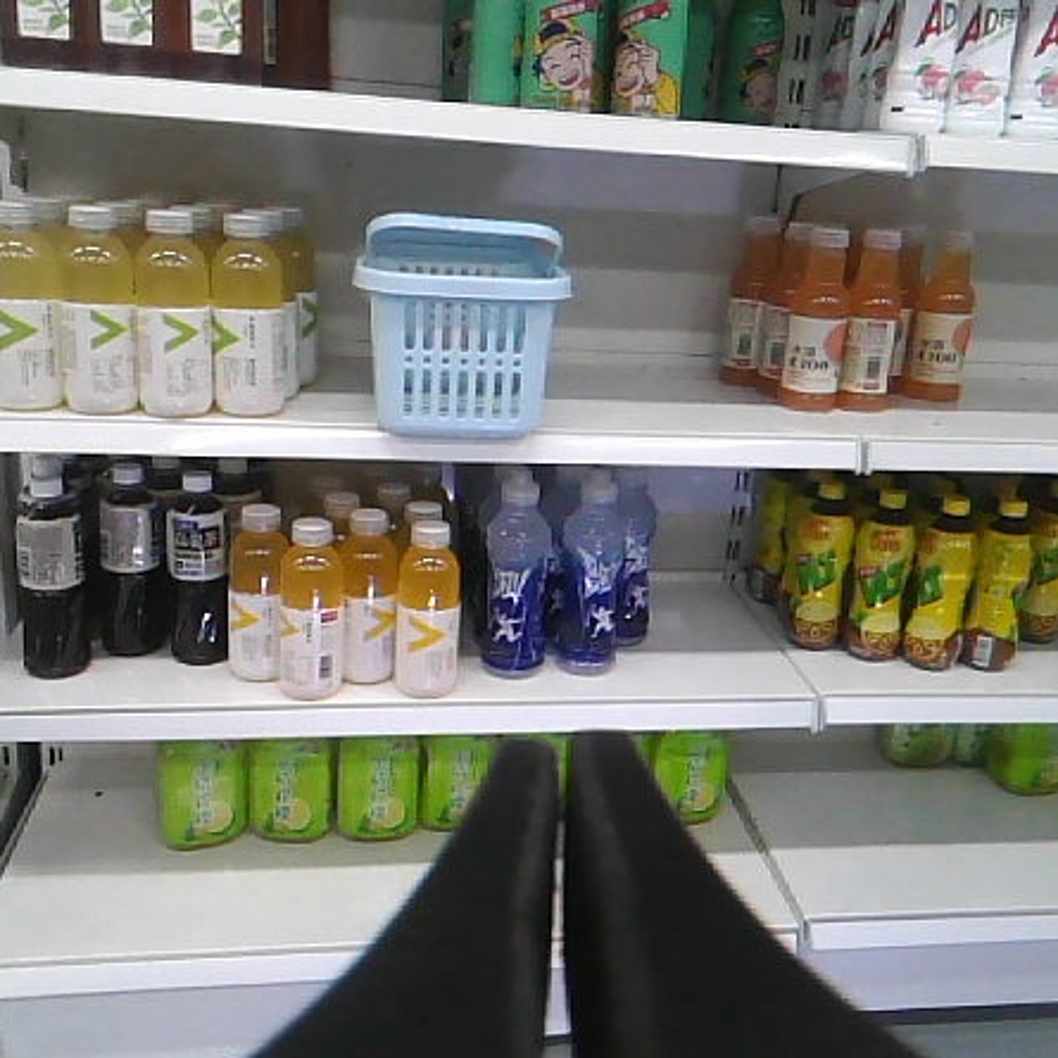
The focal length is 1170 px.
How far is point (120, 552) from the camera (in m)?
1.25
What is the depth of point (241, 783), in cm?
138.1
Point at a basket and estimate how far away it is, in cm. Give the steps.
Location: (455, 331)
Edge pixels: (369, 326), (552, 326)
Size in pixels = 552 − 369 = 183 px
Actual size ≈ 16.6 cm
Depth = focal length × actual size ÷ size in pixels = 1170 × 16.6 ÷ 183 = 106.1 cm
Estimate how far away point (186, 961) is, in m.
1.11
